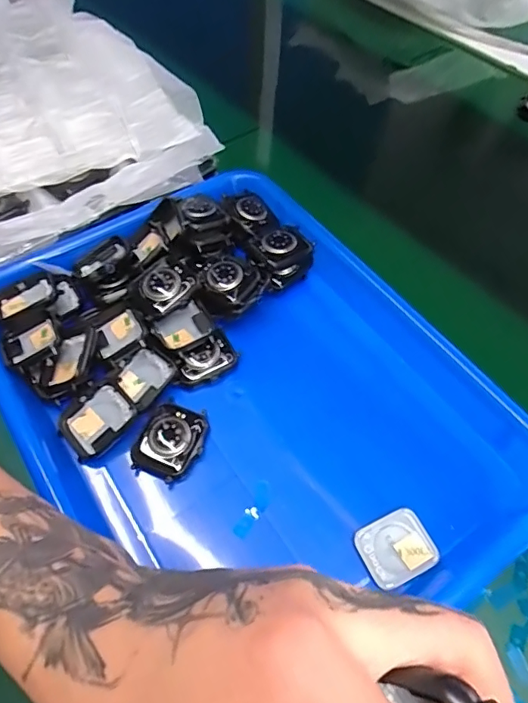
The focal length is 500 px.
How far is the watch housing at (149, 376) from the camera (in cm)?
32.4
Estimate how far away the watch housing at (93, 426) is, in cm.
30.7
